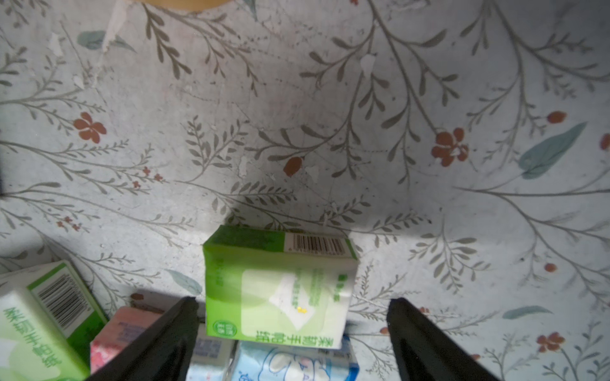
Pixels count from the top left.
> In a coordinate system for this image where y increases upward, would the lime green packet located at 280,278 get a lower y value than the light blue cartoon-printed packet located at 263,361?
No.
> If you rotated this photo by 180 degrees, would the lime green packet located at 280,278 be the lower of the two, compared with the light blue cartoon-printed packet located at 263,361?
Yes.
